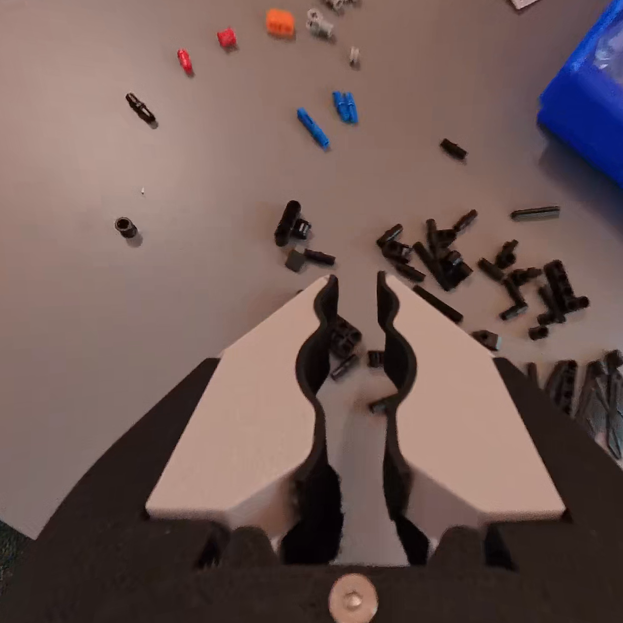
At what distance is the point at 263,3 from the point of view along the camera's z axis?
24.4cm

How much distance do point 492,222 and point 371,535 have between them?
0.593ft

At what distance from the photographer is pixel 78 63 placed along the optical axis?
0.225m

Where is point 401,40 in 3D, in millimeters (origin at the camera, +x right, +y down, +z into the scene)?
(57, -166, 249)

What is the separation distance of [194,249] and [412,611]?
0.189 meters

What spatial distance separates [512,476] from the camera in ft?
0.212

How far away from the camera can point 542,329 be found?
21.3 centimetres

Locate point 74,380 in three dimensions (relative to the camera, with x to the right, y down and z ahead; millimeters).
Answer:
(-102, 31, 193)

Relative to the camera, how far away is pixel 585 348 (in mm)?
218

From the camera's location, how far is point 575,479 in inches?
2.47

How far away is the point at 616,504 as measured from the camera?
0.193ft

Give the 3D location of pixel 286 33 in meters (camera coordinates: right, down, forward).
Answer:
(-0.012, -0.158, 0.240)

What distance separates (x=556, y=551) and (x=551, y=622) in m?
0.012

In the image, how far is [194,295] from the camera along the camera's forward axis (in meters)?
0.206

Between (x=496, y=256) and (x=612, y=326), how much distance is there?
0.270ft

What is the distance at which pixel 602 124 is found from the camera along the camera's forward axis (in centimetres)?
20.3
